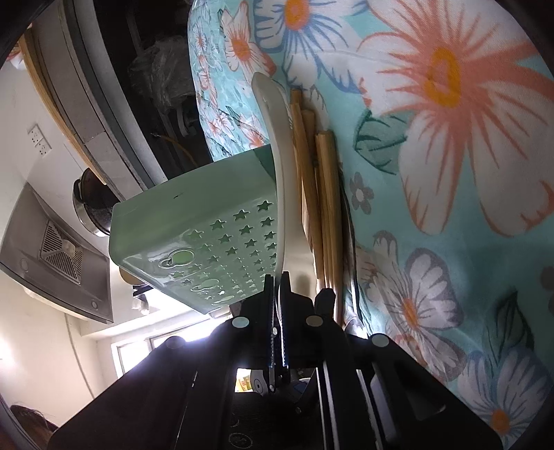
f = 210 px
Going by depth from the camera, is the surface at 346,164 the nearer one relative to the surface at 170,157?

yes

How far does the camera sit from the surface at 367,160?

~7.0 centimetres

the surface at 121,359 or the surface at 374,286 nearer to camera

the surface at 374,286

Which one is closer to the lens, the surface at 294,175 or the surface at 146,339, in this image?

the surface at 294,175

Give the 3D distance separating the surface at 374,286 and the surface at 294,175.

~7.2 centimetres

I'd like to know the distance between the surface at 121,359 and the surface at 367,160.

~274.6 centimetres

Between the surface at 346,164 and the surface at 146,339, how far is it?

~248.6 centimetres

